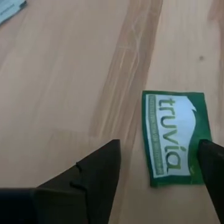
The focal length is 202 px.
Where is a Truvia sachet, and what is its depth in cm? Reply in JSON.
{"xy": [176, 139], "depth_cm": 10.3}
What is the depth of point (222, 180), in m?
0.080
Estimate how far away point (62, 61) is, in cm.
11.7
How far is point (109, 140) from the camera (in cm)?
10.4
